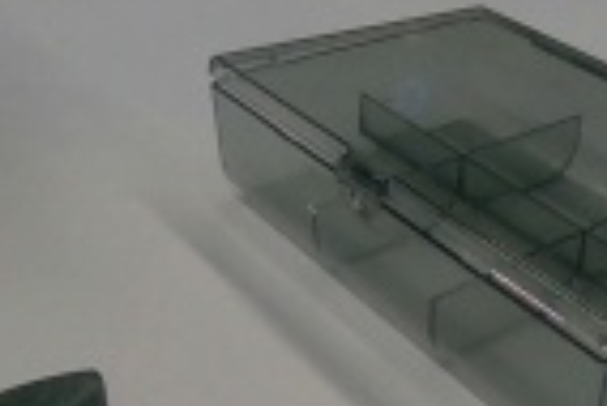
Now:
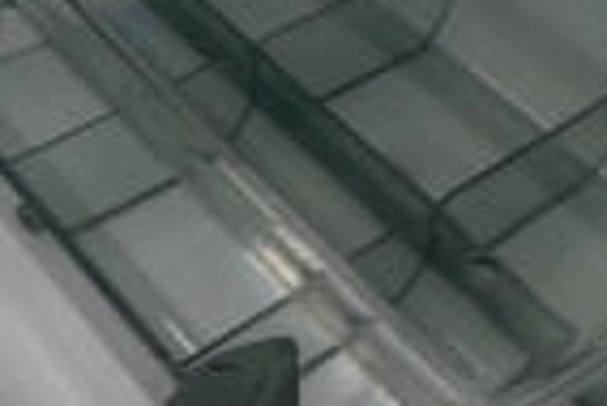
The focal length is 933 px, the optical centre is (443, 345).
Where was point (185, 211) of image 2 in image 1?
[424, 249]
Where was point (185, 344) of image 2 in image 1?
[427, 316]
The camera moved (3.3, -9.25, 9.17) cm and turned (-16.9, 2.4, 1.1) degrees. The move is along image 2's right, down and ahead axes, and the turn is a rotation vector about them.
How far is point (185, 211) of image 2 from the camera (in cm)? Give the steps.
Match in image 1: (424, 249)
Lens distortion: small
Without the rotation = (424, 249) rotated by (16.9, -2.4, -1.1) degrees = (377, -46)
Disparity in y = -46 − 211 = -257 px
Pixels from centre = -46 − 345 = -391 px
Depth = (focal length × move down − pixels from centre × move ahead) ÷ disparity = (933 × (-9.25) − (-391) × 9.17) ÷ (-257) = (-8630.25 − (-3585.47)) ÷ (-257) = -5044.78 ÷ (-257) = 19.6 cm
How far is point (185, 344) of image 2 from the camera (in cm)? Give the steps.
Match in image 1: (427, 316)
Lens distortion: small
Without the rotation = (427, 316) rotated by (16.9, -2.4, -1.1) degrees = (382, 30)
Disparity in y = 30 − 344 = -314 px
Pixels from centre = 30 − 345 = -315 px
Depth = (focal length × move down − pixels from centre × move ahead) ÷ disparity = (933 × (-9.25) − (-315) × 9.17) ÷ (-314) = (-8630.25 − (-2888.55)) ÷ (-314) = -5741.7 ÷ (-314) = 18.3 cm
